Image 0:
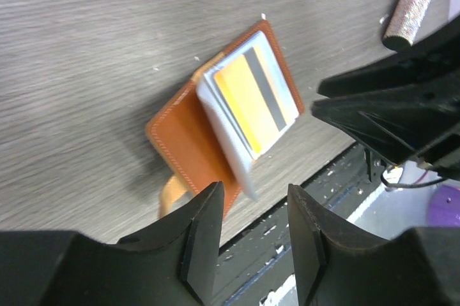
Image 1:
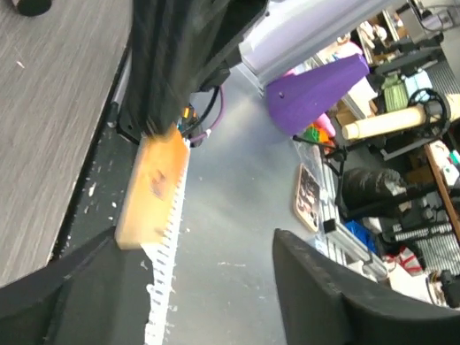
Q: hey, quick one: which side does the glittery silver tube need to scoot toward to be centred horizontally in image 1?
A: Right.
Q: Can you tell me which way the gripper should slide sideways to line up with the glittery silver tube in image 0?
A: Right.
